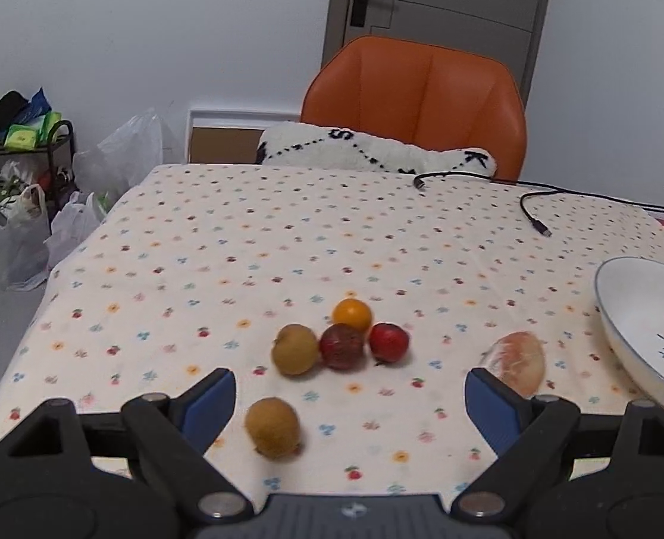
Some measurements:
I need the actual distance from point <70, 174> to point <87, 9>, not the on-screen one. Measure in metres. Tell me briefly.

Estimated: 0.67 m.

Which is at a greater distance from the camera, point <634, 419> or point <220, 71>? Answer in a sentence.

Point <220, 71> lies farther out.

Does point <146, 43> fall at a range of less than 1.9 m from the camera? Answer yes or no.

Yes.

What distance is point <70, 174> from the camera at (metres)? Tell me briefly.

1.55 m from the camera.

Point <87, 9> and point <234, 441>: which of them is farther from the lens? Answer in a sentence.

Point <87, 9> is more distant.

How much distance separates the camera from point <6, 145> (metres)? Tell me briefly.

Maybe 1.29 m.

